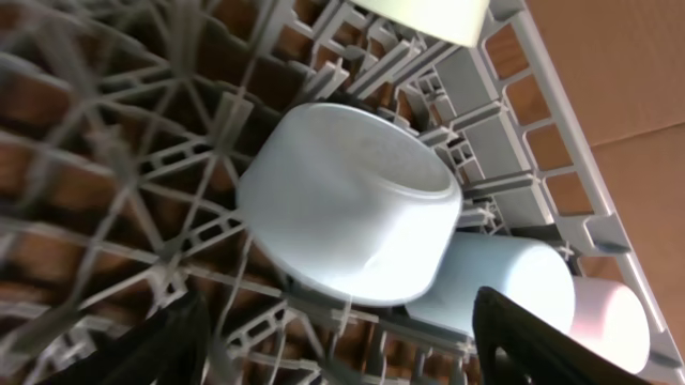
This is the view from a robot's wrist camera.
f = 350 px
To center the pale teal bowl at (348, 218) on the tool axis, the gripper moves 0.4 cm to the right and 0.0 cm up.
